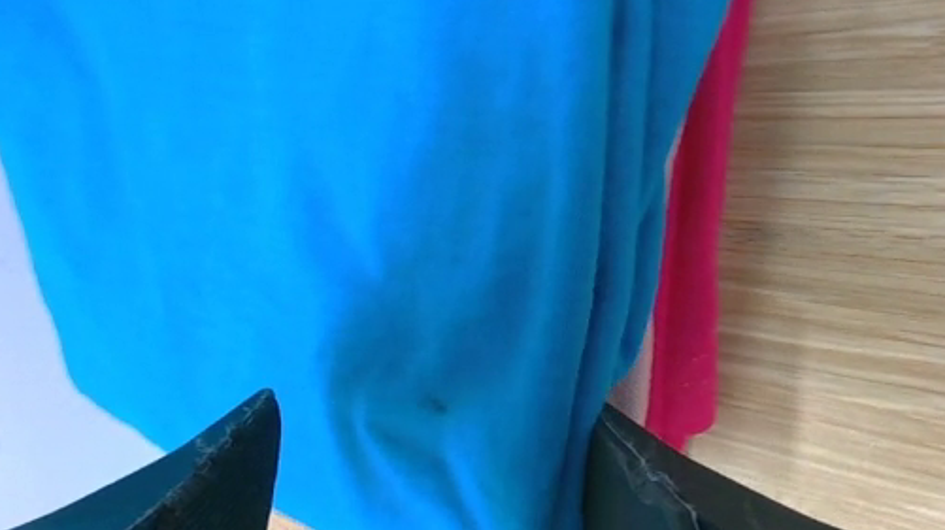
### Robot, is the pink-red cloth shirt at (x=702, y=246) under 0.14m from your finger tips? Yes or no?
Yes

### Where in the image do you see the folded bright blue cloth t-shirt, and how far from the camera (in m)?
(x=334, y=149), 0.149m

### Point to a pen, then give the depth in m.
I don't see any pen in this image.

